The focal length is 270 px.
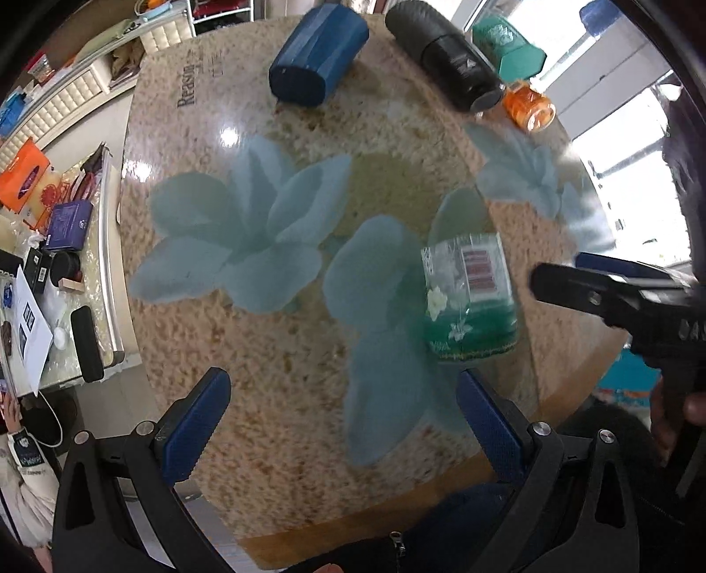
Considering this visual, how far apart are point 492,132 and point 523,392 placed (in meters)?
0.292

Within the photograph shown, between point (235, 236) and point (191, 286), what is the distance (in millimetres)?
49

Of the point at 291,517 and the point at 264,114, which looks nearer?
the point at 291,517

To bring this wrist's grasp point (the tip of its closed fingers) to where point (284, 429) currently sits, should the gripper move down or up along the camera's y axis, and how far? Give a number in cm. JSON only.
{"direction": "down", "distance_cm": 6.3}

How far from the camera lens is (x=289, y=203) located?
0.194 metres

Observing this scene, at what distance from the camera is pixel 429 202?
21.6cm

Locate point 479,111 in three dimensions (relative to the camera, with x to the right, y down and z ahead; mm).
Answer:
(152, -208, 232)

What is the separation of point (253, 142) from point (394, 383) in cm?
22.7

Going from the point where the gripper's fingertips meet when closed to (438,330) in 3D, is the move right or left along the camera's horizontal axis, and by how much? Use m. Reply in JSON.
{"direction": "right", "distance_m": 0.062}

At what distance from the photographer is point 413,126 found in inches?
8.90

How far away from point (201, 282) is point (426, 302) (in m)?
0.169

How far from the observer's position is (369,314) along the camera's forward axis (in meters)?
0.194

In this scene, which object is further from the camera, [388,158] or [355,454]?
[388,158]

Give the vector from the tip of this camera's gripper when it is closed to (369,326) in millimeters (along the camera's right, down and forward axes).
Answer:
(16, -11, 63)

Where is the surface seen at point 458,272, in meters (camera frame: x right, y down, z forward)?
(0.072, -0.014, 0.165)

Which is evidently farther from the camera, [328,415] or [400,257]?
[400,257]

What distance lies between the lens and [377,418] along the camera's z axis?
0.609ft

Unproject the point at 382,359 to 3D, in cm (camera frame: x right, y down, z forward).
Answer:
(2.6, 4.8, 19.2)

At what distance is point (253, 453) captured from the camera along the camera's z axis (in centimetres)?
16.6

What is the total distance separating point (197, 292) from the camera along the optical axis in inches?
6.85

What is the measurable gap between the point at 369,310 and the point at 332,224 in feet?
0.228

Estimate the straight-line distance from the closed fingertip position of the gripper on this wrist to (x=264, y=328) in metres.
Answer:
0.076

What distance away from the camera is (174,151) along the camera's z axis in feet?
0.595

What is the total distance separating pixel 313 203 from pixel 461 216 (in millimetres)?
129

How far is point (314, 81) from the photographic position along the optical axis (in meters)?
0.171
